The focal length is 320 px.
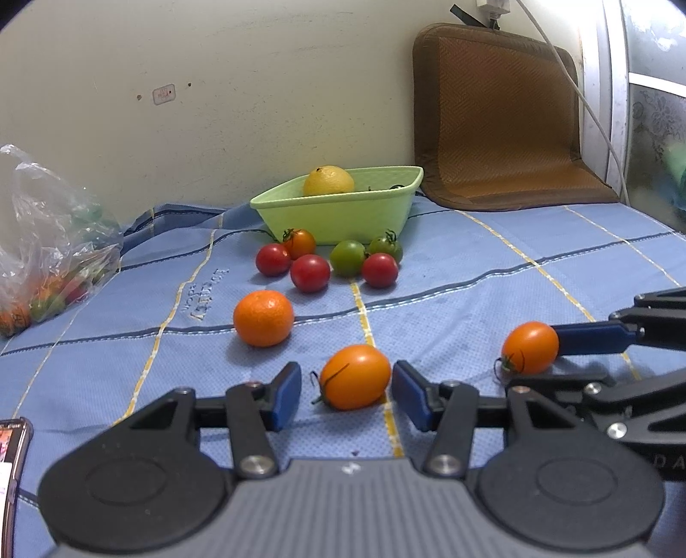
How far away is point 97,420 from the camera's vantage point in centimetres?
14.2

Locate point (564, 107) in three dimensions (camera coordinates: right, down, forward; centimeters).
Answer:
(38.7, -33.9, 40.7)

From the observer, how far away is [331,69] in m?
0.347

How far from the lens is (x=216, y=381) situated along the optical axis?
6.65 inches

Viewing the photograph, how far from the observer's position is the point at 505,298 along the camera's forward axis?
204mm

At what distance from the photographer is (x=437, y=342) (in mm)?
178

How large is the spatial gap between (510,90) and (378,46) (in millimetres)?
216

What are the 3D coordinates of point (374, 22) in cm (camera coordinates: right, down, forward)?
(3.2, -37.1, 31.6)

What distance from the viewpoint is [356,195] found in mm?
256

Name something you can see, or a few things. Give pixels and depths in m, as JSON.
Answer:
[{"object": "mandarin", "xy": [263, 318], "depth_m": 0.171}, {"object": "blue checked cloth", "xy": [493, 266], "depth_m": 0.240}, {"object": "green bowl", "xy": [343, 215], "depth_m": 0.273}, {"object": "yellow citrus fruit", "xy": [329, 180], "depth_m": 0.358}, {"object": "orange oval tomato", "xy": [355, 377], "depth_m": 0.132}]

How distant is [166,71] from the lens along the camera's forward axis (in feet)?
0.953

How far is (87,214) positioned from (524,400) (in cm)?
46.2

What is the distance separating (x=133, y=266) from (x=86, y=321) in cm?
11.0

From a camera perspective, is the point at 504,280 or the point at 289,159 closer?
the point at 504,280

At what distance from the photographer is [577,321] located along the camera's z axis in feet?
0.567

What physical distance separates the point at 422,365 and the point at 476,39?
46.0 cm

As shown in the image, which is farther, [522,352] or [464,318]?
[464,318]

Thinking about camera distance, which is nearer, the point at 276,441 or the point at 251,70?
the point at 276,441
